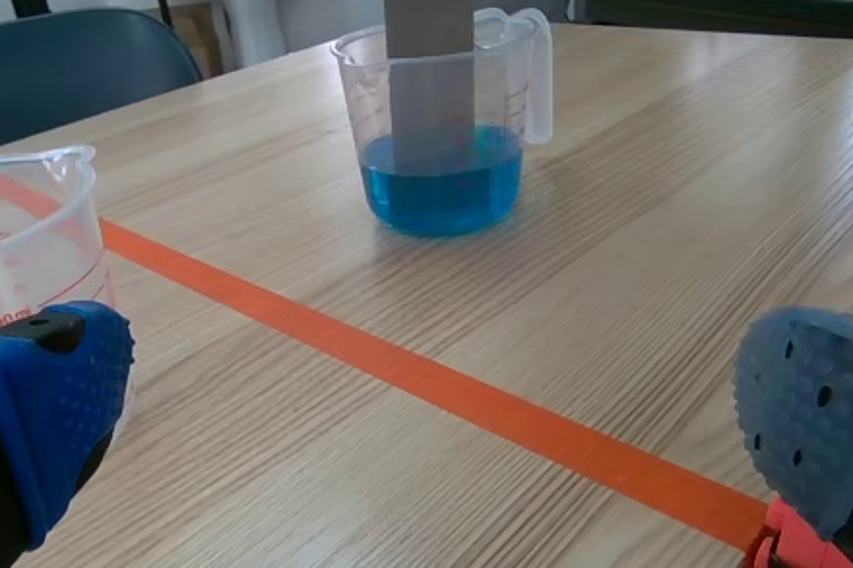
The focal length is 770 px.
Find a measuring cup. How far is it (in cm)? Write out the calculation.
Position in the image: (442, 123)
Edges: (445, 57), (473, 230)
Span in the image = sqrt((473 - 445)**2 + (230 - 57)**2) = 175 px
Physical span ~ 8.2 cm
Distance = focal length * physical span / span in the image = 770 * 8.2 / 175 = 36.1 cm
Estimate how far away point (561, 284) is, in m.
0.32
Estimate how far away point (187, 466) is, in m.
0.24
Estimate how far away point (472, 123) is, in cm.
33.3
